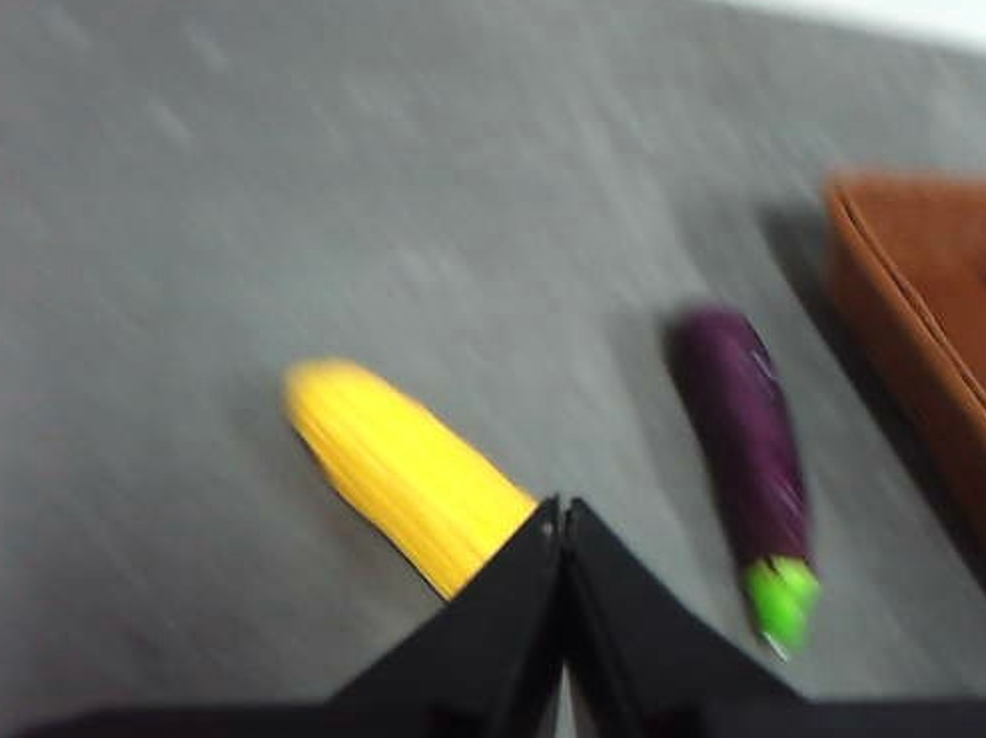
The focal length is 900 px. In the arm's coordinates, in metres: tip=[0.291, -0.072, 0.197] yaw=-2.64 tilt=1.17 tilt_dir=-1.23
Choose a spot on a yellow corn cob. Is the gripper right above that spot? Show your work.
Yellow corn cob: pixel (402, 469)
Where the gripper would land: below the picture
Error right in the picture: about -0.003 m
Error up in the picture: about 0.118 m
Picture right, in the arm's axes = (cos(yaw), sin(yaw)) = (cos(-2.64), sin(-2.64)) = (-0.877, -0.481)
Picture up, in the arm's axes = (-sin(yaw), cos(yaw)) = (0.481, -0.877)
Move = error right * picture right + error up * picture up = -0.003 * (-0.877, -0.481) + 0.118 * (0.481, -0.877) = (0.059, -0.102) m
Goal = tip + move = (0.291, -0.072) + (0.059, -0.102) = (0.350, -0.174) m
Length of the move = sqrt(0.059^2 + (-0.102)^2) = 0.118 m
Lined up (within 0.02 m)? 0.118 >= 0.02, so no
